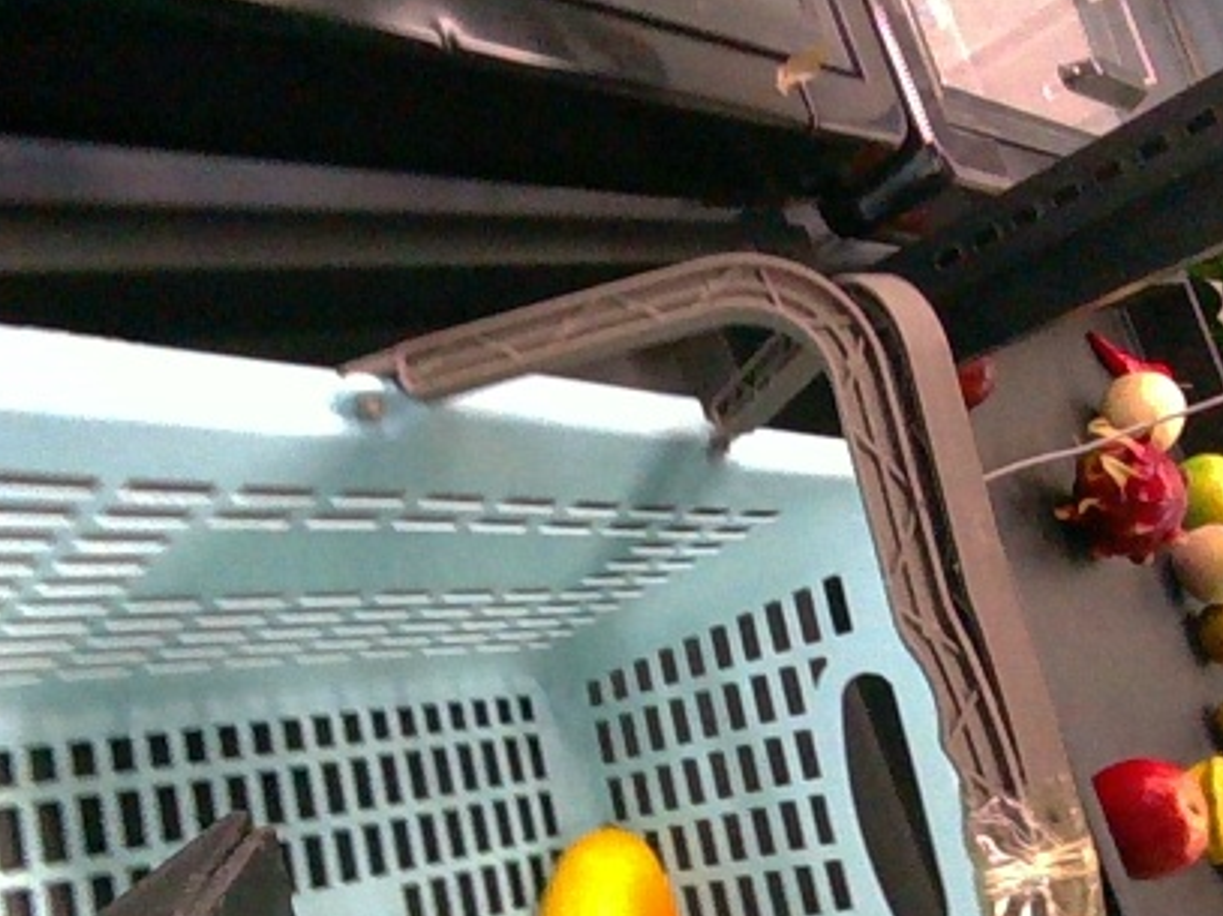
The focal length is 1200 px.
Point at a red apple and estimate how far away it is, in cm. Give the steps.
Pixel: (1149, 800)
Endpoints: (1137, 761), (1178, 868)
Apparent size = √((1178 - 1137)² + (868 - 761)²) = 115 px
True size ≈ 8.7 cm
Distance = focal length × true size / apparent size = 1200 × 8.7 / 115 = 90.8 cm
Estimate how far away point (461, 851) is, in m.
0.515
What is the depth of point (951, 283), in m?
0.725
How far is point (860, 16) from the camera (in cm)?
71.3
